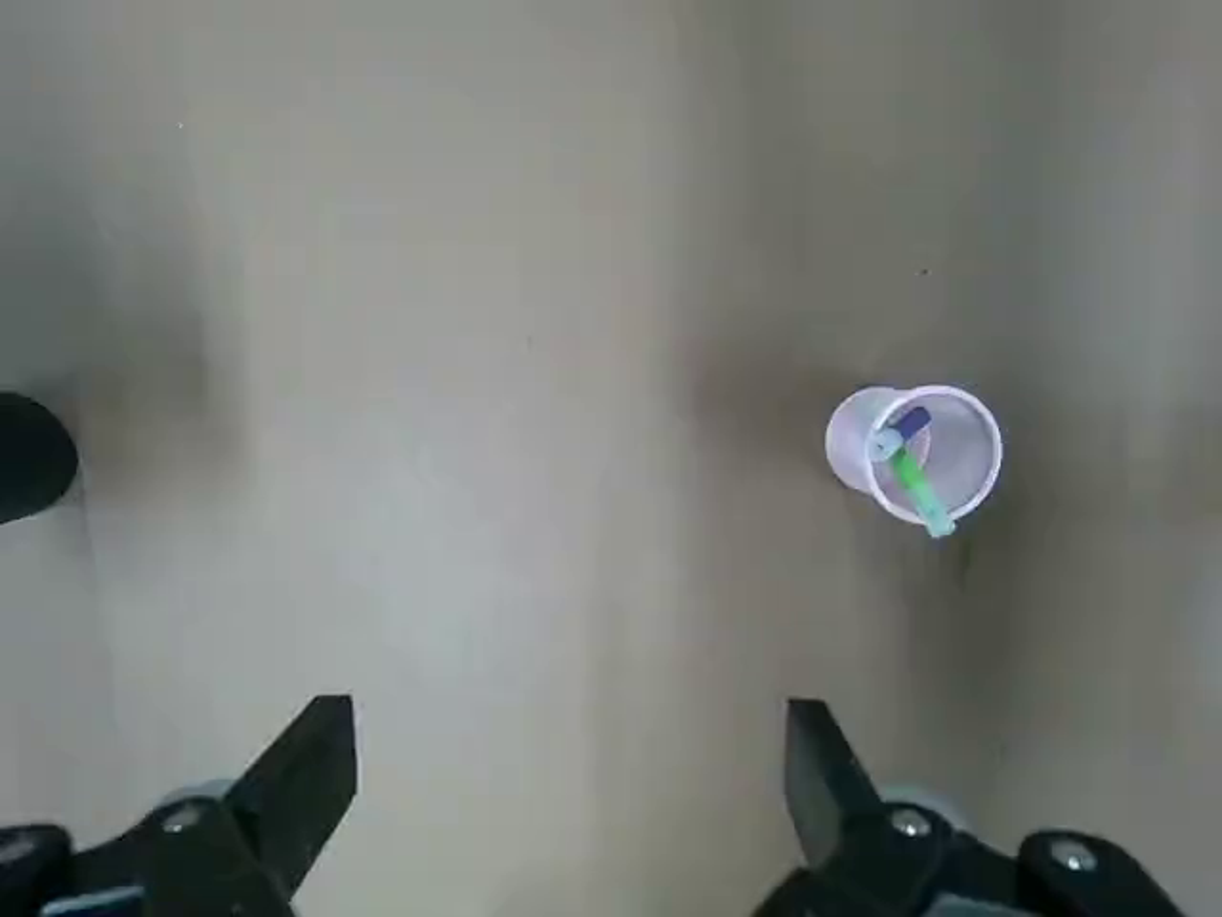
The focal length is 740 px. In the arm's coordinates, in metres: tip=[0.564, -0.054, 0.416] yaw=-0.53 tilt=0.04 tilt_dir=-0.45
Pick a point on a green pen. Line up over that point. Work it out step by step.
Green pen: at (925, 493)
Where the gripper would land: (592, 468)
Error right in the picture: about 0.215 m
Error up in the picture: about -0.006 m
Picture right, in the arm's axes = (cos(yaw), sin(yaw)) = (cos(-0.53), sin(-0.53)) = (0.863, -0.506)
Picture up, in the arm's axes = (-sin(yaw), cos(yaw)) = (0.506, 0.863)
Move = error right * picture right + error up * picture up = 0.215 * (0.863, -0.506) + (-0.006) * (0.506, 0.863) = (0.183, -0.114) m
Goal = tip + move = (0.564, -0.054) + (0.183, -0.114) = (0.747, -0.168) m
Length of the move = sqrt(0.183^2 + (-0.114)^2) = 0.216 m
Lined up before moving (within 0.02 m)? 0.216 >= 0.02, so no
